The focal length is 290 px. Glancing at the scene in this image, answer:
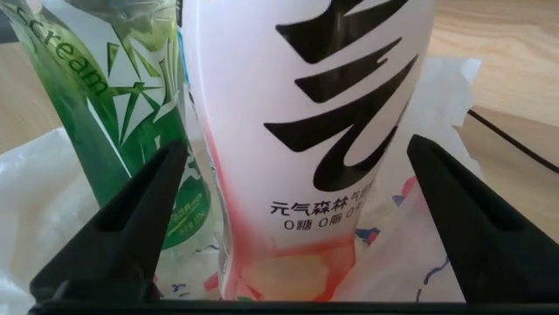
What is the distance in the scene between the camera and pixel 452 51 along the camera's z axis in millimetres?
352

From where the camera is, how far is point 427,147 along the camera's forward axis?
11.2 cm

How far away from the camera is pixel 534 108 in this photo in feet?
1.07

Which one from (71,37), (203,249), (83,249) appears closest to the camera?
(83,249)

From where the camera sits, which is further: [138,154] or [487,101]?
[487,101]

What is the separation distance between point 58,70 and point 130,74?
0.078ft

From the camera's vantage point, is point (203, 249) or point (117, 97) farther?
point (203, 249)

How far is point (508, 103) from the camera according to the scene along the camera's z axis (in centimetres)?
33.9

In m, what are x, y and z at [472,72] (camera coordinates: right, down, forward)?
(0.138, -0.061, 0.202)

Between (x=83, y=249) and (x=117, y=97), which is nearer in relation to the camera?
(x=83, y=249)

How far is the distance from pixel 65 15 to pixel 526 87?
1.392ft

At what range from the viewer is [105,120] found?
0.380ft

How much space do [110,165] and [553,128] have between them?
40.9cm

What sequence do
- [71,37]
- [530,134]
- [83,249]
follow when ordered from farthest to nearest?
[530,134] > [71,37] > [83,249]

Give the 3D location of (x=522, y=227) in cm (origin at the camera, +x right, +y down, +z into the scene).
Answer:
(6.6, 1.9, 7.6)

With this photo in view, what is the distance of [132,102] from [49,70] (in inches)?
1.13

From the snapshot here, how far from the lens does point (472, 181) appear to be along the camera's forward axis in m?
0.09

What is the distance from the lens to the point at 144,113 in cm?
12.2

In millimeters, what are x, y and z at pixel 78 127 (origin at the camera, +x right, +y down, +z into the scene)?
(-83, -13, 117)

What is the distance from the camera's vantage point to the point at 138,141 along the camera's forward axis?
12.5cm

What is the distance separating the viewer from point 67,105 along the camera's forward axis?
0.11 metres

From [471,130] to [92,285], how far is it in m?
0.34

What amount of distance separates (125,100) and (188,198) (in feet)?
0.21
